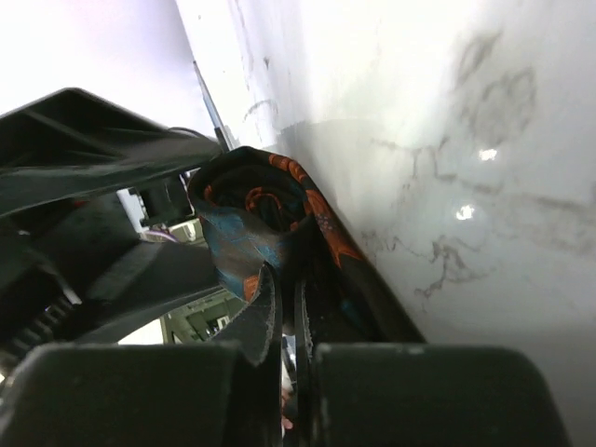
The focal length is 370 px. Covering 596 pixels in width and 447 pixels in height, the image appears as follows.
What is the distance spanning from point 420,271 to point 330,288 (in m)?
0.047

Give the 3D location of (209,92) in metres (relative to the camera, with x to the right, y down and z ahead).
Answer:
(-0.129, -0.196, 0.542)

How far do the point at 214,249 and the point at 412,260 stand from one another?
0.095m

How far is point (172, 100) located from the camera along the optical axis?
30.45 inches

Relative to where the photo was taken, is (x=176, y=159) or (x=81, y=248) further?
(x=81, y=248)

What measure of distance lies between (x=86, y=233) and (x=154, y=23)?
2.029 feet

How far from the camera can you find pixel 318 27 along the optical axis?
0.275 feet

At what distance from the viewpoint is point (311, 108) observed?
0.358ft

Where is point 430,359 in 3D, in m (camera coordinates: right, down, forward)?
(0.012, 0.012, 0.033)

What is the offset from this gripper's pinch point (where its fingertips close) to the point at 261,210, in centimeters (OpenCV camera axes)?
(-1.2, -2.6, 0.0)

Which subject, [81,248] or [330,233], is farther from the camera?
[81,248]

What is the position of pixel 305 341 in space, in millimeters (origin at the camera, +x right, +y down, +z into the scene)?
(2, 25, 77)

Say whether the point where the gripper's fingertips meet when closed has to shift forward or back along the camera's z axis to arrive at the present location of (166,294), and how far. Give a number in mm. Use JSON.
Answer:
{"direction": "forward", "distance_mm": 29}

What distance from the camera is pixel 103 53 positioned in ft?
2.165

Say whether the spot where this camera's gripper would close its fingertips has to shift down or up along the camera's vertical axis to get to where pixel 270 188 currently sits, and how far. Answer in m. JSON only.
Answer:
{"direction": "up", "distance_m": 0.036}

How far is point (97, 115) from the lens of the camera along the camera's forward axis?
159mm

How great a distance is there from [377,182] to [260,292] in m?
0.052

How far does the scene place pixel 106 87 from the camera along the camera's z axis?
701mm

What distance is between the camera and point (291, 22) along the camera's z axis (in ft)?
0.329

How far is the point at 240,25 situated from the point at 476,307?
0.520 feet

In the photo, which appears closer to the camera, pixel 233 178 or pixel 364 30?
pixel 364 30

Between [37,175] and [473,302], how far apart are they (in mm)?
139

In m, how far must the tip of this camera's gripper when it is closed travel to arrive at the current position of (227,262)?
0.028

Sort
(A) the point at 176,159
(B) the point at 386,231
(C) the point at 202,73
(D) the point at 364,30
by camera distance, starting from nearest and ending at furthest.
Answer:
(D) the point at 364,30, (B) the point at 386,231, (A) the point at 176,159, (C) the point at 202,73

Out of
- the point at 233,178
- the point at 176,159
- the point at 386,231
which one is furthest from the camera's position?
the point at 233,178

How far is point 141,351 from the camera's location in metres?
0.034

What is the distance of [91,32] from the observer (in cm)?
62.9
